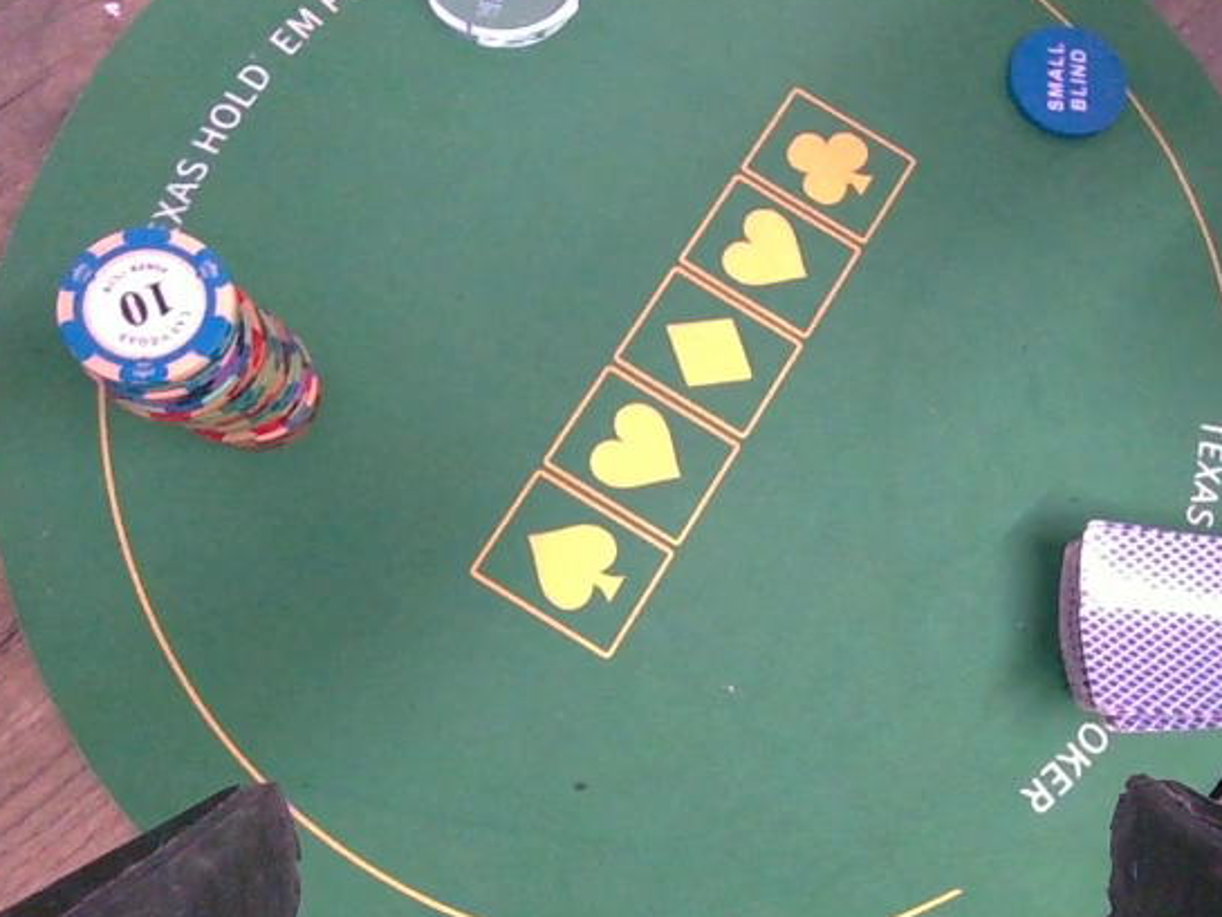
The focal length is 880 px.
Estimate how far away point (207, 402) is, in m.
0.23
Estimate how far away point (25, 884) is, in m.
0.27
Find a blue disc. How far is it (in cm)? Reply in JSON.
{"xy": [1063, 70], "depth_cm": 35.2}
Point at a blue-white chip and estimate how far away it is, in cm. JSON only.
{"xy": [146, 294], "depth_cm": 21.2}
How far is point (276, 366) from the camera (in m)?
0.26
